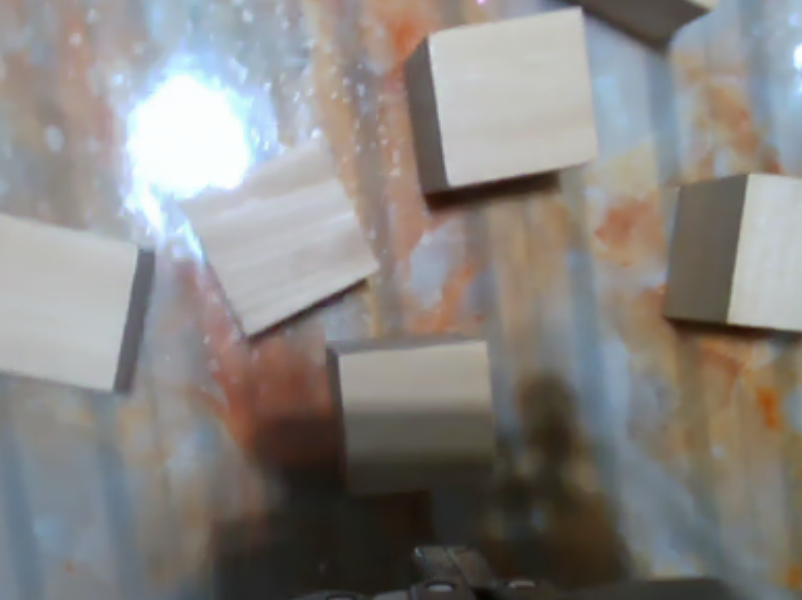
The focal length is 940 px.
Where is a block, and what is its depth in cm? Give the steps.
Location: (778, 235)
Opposite edges: (768, 327), (785, 176)
Apparent span = √((785 − 768)² + (327 − 176)²) = 152 px
Physical span ≈ 6.0 cm
Depth = focal length × physical span ÷ apparent span = 940 × 6.0 ÷ 152 = 37.1 cm
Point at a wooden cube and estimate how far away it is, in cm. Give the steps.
Location: (495, 75)
Opposite edges: (489, 22), (515, 178)
Apparent span = √((515 − 489)² + (178 − 22)²) = 158 px
Physical span ≈ 6.0 cm
Depth = focal length × physical span ÷ apparent span = 940 × 6.0 ÷ 158 = 35.7 cm
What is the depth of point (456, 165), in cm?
36.9
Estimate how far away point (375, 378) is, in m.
0.376
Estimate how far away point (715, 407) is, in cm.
44.4
